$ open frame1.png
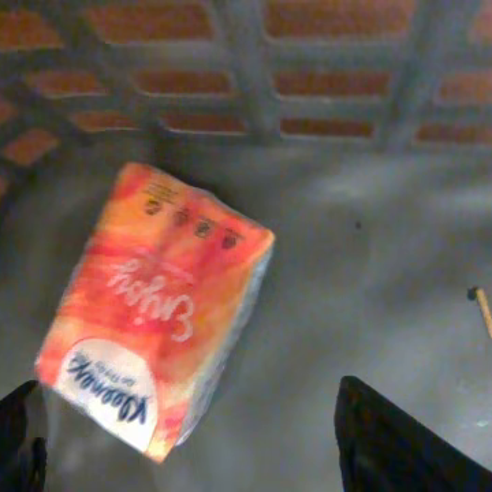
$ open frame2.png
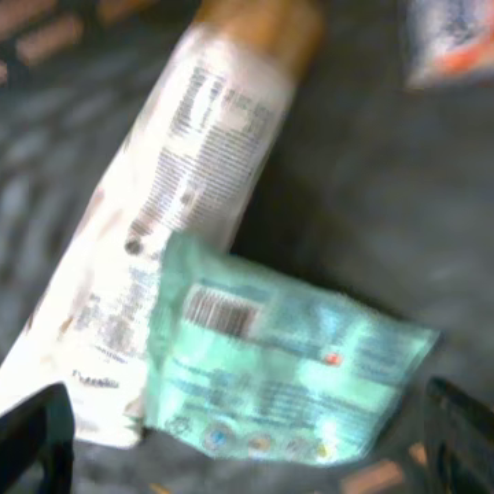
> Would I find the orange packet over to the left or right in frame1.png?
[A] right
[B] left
[B]
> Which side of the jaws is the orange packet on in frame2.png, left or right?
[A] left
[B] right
[B]
